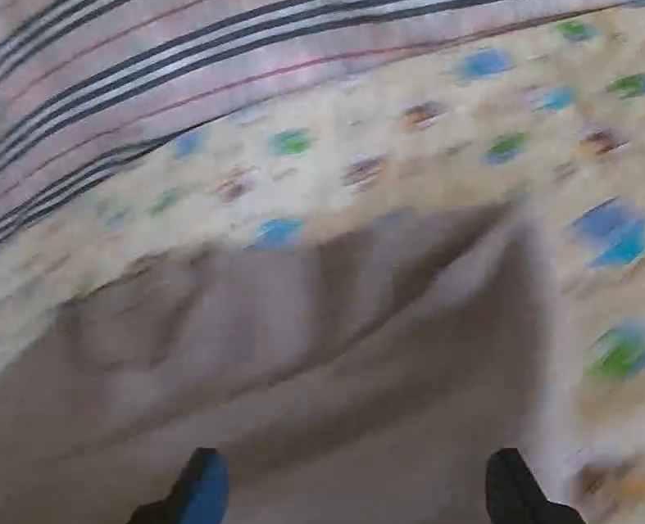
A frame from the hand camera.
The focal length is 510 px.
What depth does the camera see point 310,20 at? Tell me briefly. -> Estimated at 33.7 cm.
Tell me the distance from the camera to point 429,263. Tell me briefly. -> Maybe 20.9 cm.
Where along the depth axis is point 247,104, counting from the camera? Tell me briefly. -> I'd say 37.7 cm.
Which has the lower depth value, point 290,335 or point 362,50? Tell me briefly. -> Point 290,335, it seems.
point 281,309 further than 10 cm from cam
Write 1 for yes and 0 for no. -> 1
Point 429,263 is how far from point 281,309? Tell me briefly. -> The distance is about 8.3 cm.
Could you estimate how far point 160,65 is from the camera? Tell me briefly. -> Close to 36.9 cm.
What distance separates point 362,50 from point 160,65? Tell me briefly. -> About 15.8 cm, straight-line.
